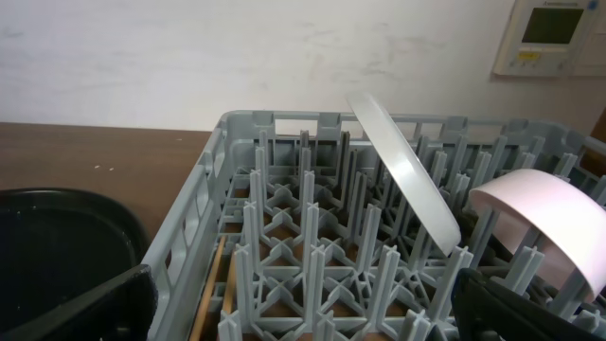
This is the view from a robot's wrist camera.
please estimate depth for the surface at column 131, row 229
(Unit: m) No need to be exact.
0.35 m
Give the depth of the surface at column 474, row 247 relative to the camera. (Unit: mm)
293 mm
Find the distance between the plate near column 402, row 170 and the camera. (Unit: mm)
226 mm
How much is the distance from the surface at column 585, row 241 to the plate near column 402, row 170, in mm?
135 mm
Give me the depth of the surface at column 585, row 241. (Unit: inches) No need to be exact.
8 in
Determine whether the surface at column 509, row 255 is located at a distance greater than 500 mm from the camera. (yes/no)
no
